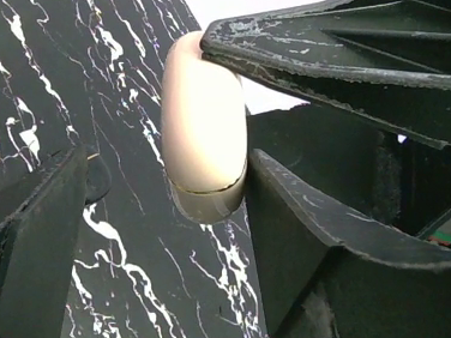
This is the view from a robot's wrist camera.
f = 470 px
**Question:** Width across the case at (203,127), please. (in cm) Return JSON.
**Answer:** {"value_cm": 2.2}

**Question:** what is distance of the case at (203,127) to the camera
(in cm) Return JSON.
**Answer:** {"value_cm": 11.6}

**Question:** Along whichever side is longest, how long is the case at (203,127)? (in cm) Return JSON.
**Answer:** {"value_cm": 4.5}

